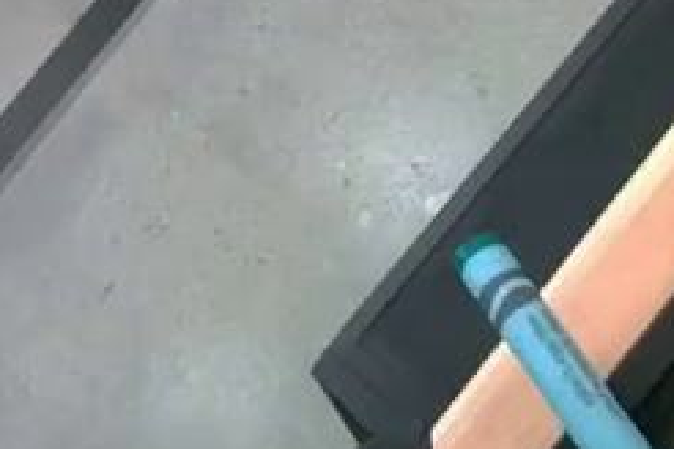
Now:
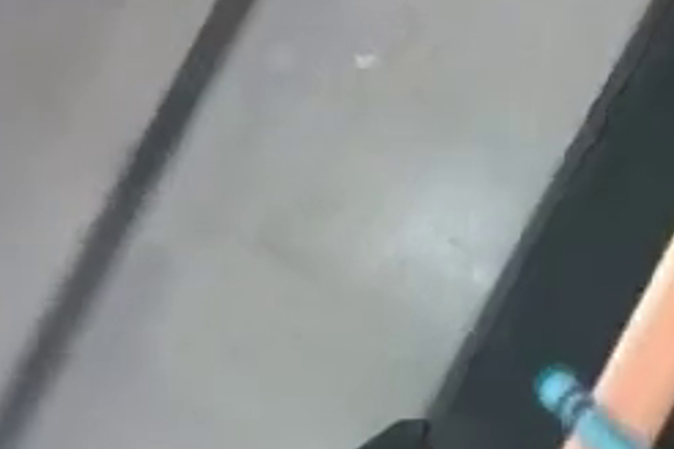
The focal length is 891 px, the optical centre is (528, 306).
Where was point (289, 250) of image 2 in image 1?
[237, 143]
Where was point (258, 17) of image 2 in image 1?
out of view
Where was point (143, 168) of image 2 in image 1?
[97, 26]
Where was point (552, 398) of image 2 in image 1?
[478, 279]
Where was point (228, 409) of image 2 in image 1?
[142, 298]
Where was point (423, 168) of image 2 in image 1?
[396, 83]
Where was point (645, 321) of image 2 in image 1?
[627, 211]
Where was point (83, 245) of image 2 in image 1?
[17, 96]
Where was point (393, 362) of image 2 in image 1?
[326, 281]
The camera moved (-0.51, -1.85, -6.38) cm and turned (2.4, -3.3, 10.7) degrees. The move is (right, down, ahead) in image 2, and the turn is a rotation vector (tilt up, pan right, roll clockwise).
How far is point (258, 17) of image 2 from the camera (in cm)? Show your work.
Match in image 1: out of view, so can't triangulate
Depth ≈ 137.5 cm
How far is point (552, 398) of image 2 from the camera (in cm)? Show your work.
Match in image 1: (478, 279)
Lens distortion: small
Corrected for the turn = (478, 279) rotated by (-2.4, 3.3, -10.7) degrees = (528, 321)
Disparity in y = 321 - 398 = -77 px
Pixels from centre = 321 - 306 = 15 px
Depth = (focal length · move down - pixels from centre · move ahead) / disparity = (891 · (-1.85) - 15 · (-6.38)) / (-77) = (-1648.35 - (-95.7)) / (-77) = -1552.65 / (-77) = 20.2 cm
